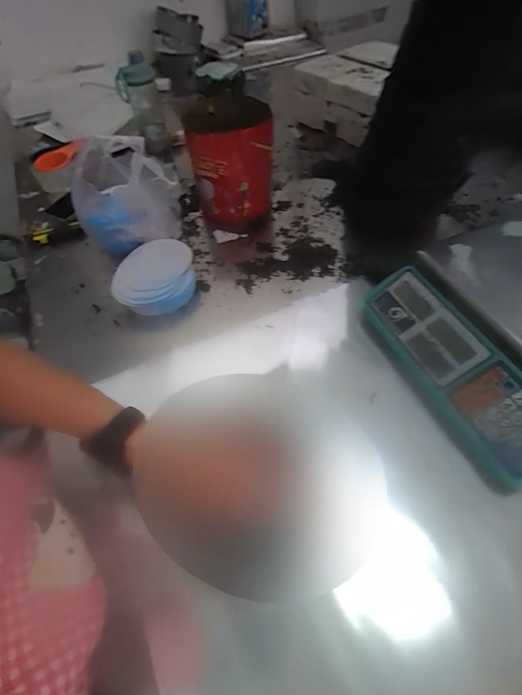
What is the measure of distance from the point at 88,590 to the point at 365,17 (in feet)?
5.436

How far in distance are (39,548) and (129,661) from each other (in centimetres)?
23.6

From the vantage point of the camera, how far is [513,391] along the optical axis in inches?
17.38

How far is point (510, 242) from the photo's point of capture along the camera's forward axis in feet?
1.811

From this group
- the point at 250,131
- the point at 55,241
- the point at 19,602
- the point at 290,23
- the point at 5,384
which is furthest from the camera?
the point at 290,23

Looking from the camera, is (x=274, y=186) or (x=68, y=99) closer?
(x=274, y=186)

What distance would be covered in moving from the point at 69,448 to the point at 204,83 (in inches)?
46.12

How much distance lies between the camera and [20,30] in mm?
1129

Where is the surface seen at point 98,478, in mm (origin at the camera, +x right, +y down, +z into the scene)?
(-209, 167, 468)

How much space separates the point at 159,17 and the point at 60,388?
1435mm

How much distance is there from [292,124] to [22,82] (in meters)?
0.898

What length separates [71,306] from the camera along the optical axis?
0.681 meters

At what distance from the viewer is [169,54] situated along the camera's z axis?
121.0 cm

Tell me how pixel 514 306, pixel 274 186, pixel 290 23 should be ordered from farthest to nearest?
pixel 290 23
pixel 274 186
pixel 514 306

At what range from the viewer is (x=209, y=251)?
2.371 feet

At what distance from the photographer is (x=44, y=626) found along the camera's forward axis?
0.223 metres

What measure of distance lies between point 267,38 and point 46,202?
1.017 m

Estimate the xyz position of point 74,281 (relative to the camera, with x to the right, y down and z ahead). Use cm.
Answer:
(-35.6, -12.6, 69.7)

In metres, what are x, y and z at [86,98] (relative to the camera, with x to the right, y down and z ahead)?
(-0.523, -0.747, 1.095)

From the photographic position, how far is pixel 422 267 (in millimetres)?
539

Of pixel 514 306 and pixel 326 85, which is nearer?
pixel 514 306

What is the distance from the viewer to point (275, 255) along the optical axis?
2.326ft

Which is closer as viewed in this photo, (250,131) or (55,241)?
(250,131)
